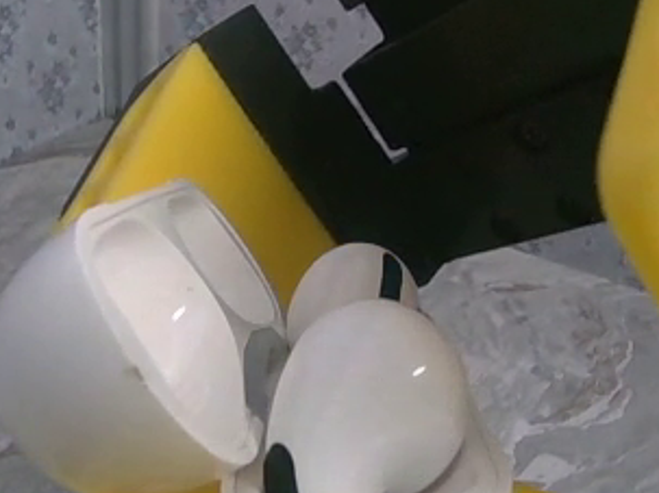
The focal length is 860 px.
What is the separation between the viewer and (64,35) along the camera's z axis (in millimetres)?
790

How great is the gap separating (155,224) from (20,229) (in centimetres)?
60.8

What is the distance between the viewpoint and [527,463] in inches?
18.82

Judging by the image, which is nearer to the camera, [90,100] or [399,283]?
[399,283]

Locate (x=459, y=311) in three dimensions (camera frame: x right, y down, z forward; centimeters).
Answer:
(9.2, 4.6, 60.2)

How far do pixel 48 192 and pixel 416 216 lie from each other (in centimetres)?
57.9

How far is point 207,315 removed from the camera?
6.9 centimetres

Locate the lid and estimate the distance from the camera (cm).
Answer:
(122, 339), 5.4 cm

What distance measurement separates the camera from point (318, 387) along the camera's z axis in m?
0.062

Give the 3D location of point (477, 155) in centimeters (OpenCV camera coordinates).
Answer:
(2.6, -1.6, 15.1)

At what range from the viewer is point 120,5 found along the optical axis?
822 millimetres

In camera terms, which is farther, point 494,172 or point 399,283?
point 494,172

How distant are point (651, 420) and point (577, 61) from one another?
0.440m

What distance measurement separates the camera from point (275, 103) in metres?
0.155

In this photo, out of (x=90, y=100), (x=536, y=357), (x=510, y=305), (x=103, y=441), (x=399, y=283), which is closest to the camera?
(x=103, y=441)

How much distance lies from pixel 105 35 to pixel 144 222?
81.6 cm

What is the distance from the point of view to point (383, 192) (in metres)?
0.168

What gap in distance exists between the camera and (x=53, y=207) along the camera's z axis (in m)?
0.671
